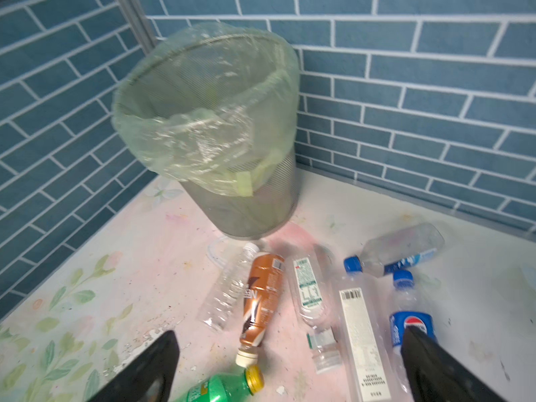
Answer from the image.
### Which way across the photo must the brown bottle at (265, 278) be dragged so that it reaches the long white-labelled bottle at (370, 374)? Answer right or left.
right

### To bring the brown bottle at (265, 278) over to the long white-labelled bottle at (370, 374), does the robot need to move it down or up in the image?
down

